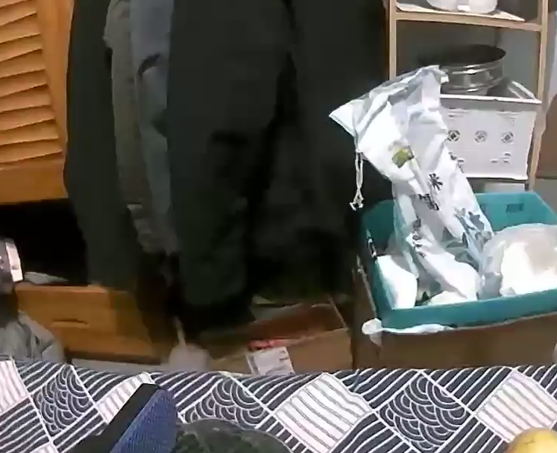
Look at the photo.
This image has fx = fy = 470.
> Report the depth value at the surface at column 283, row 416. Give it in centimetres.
43.3 centimetres
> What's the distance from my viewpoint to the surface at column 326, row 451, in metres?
0.394 metres
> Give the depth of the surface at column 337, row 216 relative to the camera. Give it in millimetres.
710 millimetres
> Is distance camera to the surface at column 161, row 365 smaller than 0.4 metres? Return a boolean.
false
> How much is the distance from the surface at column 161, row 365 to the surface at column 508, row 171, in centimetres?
84.8 centimetres
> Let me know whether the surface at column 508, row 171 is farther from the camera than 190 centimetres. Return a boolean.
false
